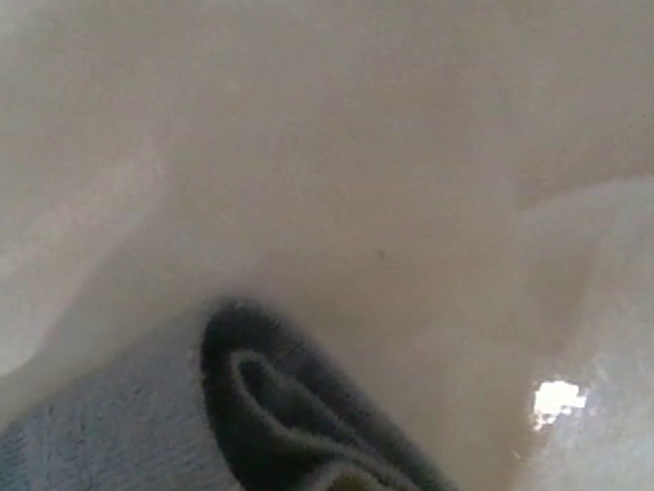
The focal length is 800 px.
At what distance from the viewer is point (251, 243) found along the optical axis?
7.9cm

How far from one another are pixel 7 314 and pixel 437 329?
1.76 inches

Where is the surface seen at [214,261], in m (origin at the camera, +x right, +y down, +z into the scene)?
(-0.011, 0.002, 0.080)

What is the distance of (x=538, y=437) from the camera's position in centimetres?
8.5

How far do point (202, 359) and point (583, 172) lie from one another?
0.137 feet

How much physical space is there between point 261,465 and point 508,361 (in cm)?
2.8

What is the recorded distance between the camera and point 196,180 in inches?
3.02

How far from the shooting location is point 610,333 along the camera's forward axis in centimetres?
8.0

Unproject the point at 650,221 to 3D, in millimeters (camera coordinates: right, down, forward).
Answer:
(30, -2, 75)

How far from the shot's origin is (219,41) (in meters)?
0.072

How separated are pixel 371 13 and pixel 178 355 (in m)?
0.038

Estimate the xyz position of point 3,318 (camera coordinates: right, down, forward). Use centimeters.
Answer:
(-3.4, 0.8, 8.4)

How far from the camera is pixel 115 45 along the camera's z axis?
7.2 cm

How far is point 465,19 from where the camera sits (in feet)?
0.228

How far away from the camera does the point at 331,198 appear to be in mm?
77

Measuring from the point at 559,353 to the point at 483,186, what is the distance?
0.78 inches

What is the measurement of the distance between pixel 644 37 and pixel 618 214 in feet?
0.053

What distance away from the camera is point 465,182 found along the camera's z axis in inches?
2.95
